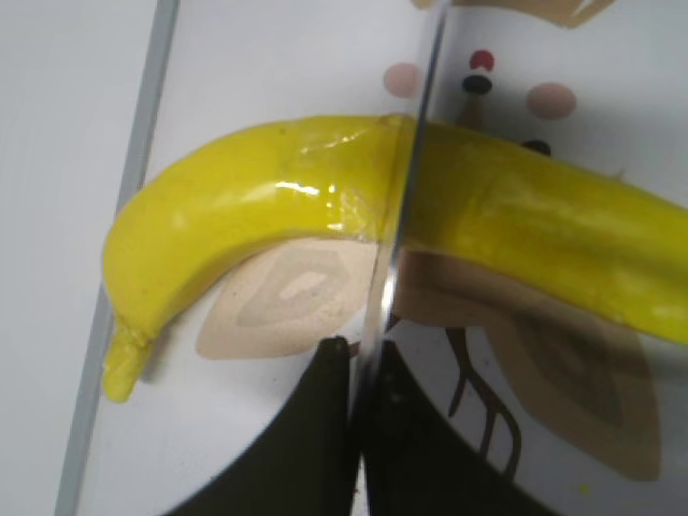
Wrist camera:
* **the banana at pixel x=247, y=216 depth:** 12.7 centimetres
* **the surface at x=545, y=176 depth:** 12.1 centimetres
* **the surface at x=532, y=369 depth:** 14.3 centimetres
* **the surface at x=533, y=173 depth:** 12.1 centimetres
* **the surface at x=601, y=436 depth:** 14.1 centimetres
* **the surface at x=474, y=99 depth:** 14.3 centimetres
